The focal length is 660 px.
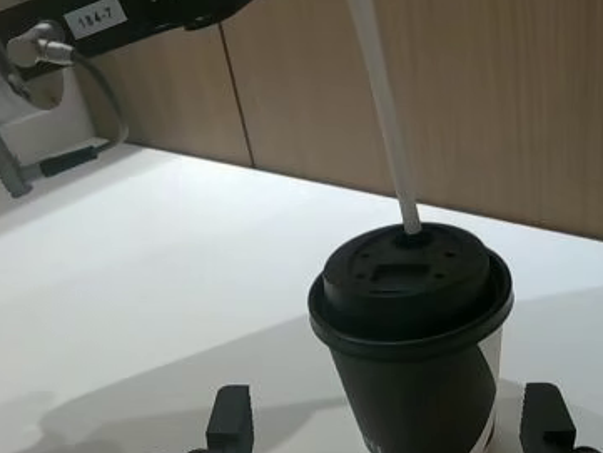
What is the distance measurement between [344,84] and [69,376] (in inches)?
12.94

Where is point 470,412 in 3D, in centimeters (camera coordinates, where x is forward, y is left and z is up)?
(27.3, -7.2, -7.9)

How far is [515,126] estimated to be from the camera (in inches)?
18.77

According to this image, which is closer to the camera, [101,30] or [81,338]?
[101,30]

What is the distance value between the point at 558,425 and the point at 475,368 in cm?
11.2

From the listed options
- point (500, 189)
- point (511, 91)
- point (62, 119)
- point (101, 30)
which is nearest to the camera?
point (101, 30)

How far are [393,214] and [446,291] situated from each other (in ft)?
1.029

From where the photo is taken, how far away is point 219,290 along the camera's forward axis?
508mm

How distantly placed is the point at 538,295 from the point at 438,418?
0.181 meters

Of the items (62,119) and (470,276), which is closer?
(470,276)

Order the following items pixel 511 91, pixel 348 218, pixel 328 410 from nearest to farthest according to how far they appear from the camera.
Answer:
pixel 328 410
pixel 511 91
pixel 348 218

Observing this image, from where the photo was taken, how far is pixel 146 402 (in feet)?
1.318

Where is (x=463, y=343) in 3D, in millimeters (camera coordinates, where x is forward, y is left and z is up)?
(248, -63, -45)

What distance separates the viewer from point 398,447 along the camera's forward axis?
0.283m

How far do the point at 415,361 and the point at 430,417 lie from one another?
0.034 m

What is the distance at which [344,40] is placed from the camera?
0.562m

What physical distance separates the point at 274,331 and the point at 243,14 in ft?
1.128

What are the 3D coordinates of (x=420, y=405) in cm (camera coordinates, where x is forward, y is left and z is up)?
(26.5, -4.9, -7.4)

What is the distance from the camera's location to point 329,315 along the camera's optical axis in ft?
0.910

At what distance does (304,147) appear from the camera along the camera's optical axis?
66.6cm

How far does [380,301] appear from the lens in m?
0.255

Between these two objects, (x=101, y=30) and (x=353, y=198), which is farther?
(x=353, y=198)

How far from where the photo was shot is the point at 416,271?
0.277 meters
